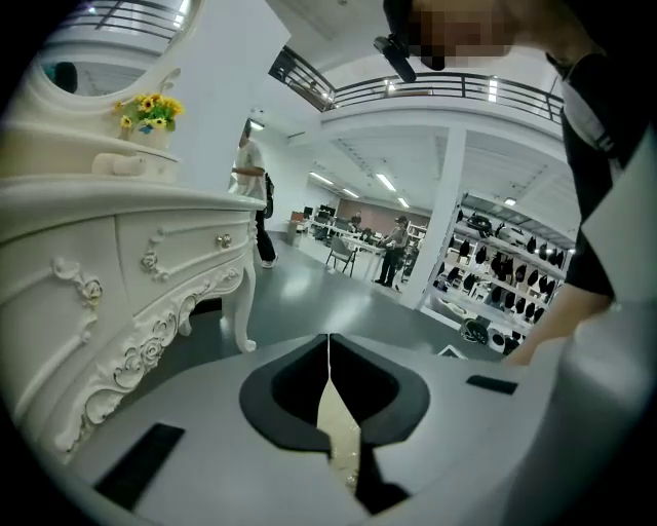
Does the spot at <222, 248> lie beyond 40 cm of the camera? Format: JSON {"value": false}
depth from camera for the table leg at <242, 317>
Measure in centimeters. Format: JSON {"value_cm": 60}
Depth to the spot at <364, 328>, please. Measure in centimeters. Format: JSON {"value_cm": 121}
